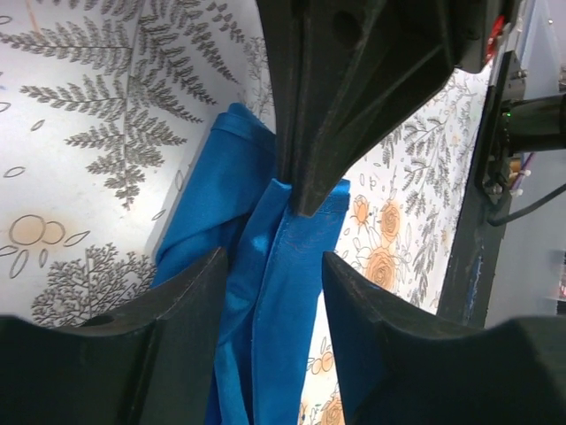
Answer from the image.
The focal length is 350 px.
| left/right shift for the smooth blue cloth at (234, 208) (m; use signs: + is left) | +0.017 |
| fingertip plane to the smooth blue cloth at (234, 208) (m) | 0.020 |
